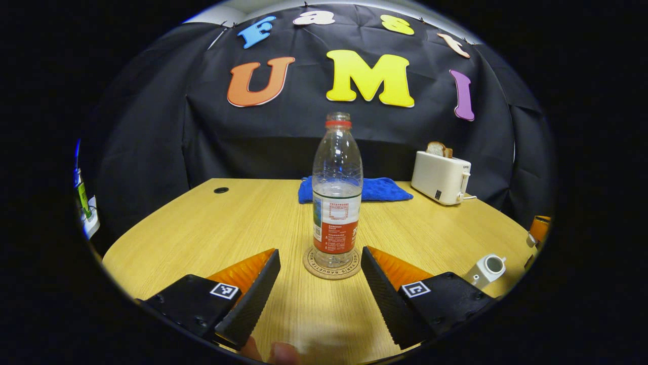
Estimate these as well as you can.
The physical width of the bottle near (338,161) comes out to 0.049 metres.
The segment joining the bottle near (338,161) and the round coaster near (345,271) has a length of 0.156 metres.
